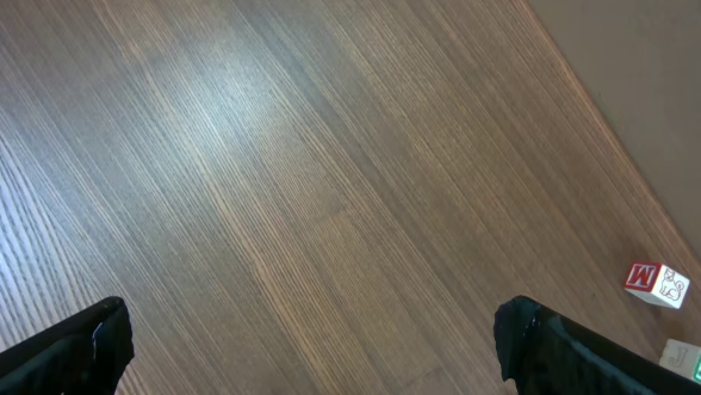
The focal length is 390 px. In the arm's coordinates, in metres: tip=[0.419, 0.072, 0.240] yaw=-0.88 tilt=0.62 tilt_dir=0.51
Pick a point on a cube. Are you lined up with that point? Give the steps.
Cube: at (655, 283)
Going straight down, the gripper lands at: (282, 262)
Offset right in the picture ≈ 0.336 m
Offset up in the picture ≈ -0.019 m
Picture right, in the arm's axes = (cos(yaw), sin(yaw)) = (cos(-0.88), sin(-0.88)) = (0.637, -0.771)
Picture up, in the arm's axes = (-sin(yaw), cos(yaw)) = (0.771, 0.637)
Move = offset right × picture right + offset up × picture up = 0.336 × (0.637, -0.771) + (-0.019) × (0.771, 0.637) = (0.199, -0.271) m
Goal = tip + move = (0.419, 0.072) + (0.199, -0.271) = (0.618, -0.199) m
Distance to move = √(0.199² + (-0.271)²) = 0.336 m
Lined up (within 0.02 m)? 0.336 ≥ 0.02, so no
